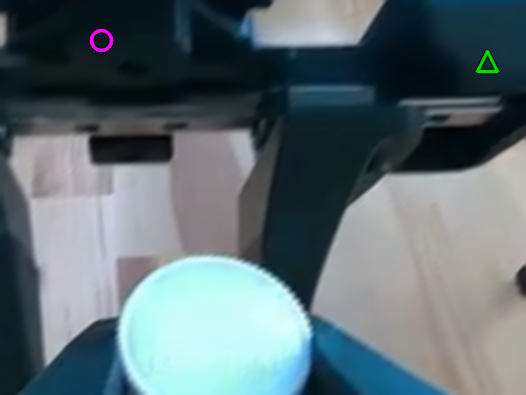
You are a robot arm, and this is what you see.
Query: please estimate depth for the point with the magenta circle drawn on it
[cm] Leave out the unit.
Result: 14.2
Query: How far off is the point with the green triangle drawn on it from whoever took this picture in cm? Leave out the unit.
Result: 15.0
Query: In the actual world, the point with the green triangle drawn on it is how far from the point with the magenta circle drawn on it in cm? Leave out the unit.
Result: 7.7
